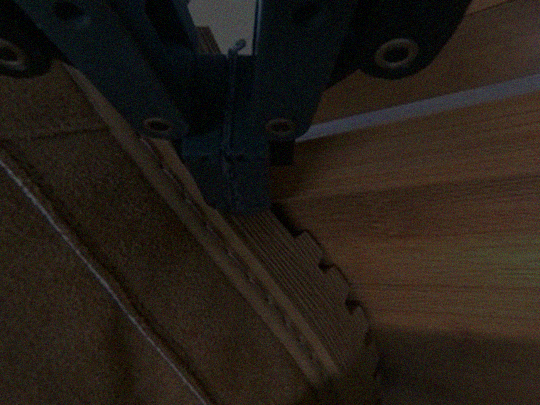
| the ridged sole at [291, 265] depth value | 11.9 cm. |
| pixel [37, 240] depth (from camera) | 9.8 cm. |
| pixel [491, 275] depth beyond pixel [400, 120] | 2.0 cm. |
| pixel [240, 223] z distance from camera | 11.2 cm. |
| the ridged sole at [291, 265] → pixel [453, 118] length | 6.4 cm. |
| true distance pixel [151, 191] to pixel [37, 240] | 3.2 cm. |
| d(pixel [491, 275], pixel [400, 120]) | 5.8 cm. |
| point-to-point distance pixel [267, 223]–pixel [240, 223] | 1.1 cm. |
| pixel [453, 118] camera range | 8.3 cm. |
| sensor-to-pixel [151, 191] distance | 10.1 cm. |
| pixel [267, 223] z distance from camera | 11.9 cm. |
